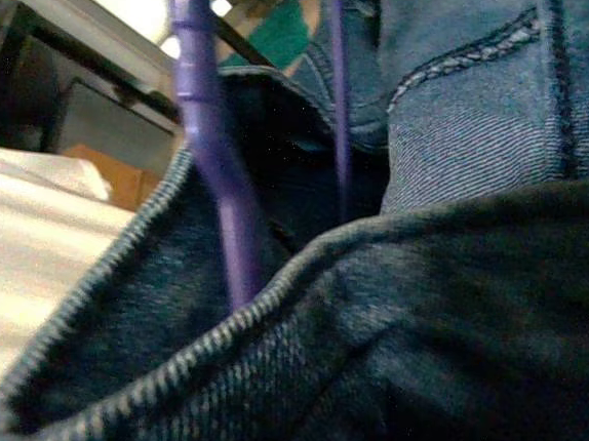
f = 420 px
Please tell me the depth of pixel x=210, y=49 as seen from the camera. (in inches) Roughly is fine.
3 inches
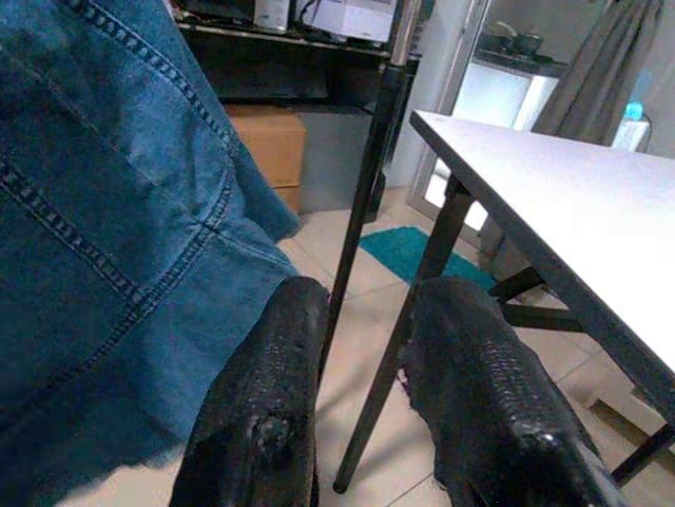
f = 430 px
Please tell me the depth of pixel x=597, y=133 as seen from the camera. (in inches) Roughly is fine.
45 inches
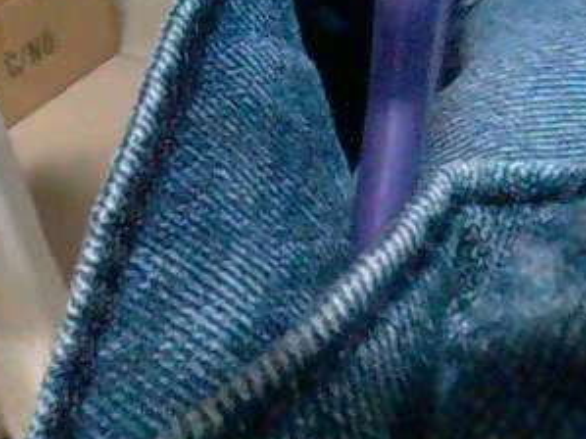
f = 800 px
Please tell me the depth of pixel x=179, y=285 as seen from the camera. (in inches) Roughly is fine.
3 inches
